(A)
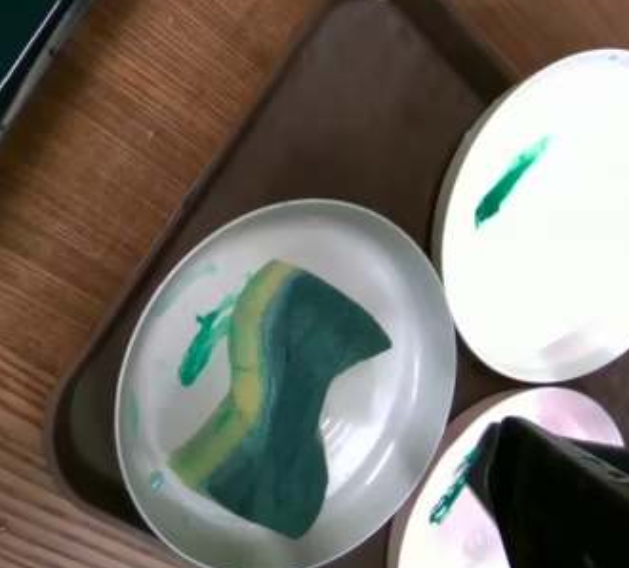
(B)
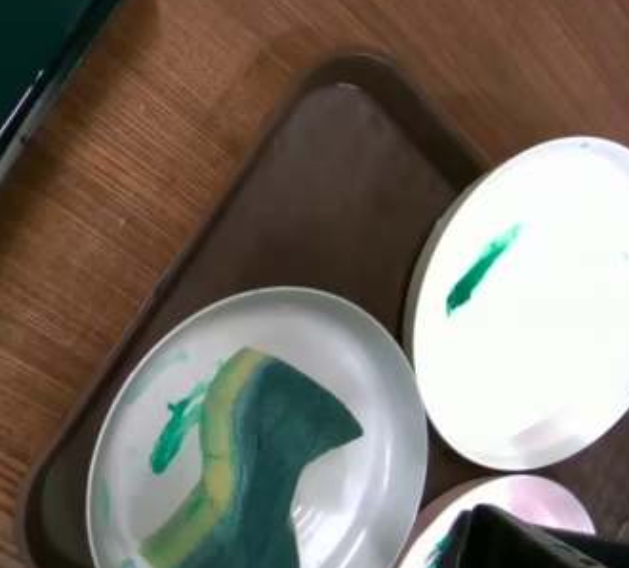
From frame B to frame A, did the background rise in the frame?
Yes.
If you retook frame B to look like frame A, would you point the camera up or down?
Down.
